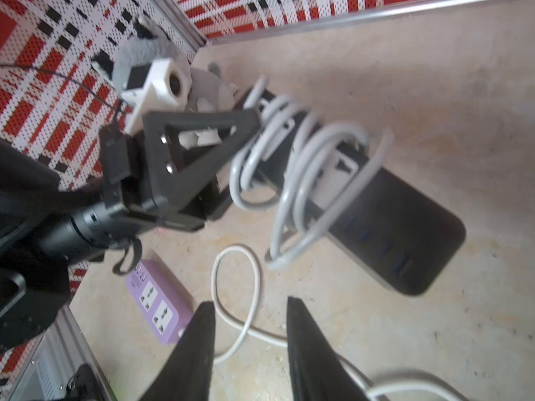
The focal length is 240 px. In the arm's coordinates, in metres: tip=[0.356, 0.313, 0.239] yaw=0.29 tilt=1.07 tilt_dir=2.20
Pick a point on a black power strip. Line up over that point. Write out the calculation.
Black power strip: pixel (394, 226)
Where the gripper would land: (355, 327)
Error right in the picture ≈ 0.059 m
Error up in the picture ≈ 0.044 m
Picture right, in the arm's axes = (cos(yaw), sin(yaw)) = (cos(0.29), sin(0.29)) = (0.958, 0.286)
Picture up, in the arm's axes = (-sin(yaw), cos(yaw)) = (-0.286, 0.958)
Move = error right * picture right + error up * picture up = 0.059 * (0.958, 0.286) + 0.044 * (-0.286, 0.958) = (0.044, 0.059) m
Goal = tip + move = (0.356, 0.313) + (0.044, 0.059) = (0.400, 0.372) m
Length of the move = sqrt(0.044^2 + 0.059^2) = 0.074 m
Already lined up (within 0.02 m)? 0.074 >= 0.02, so no
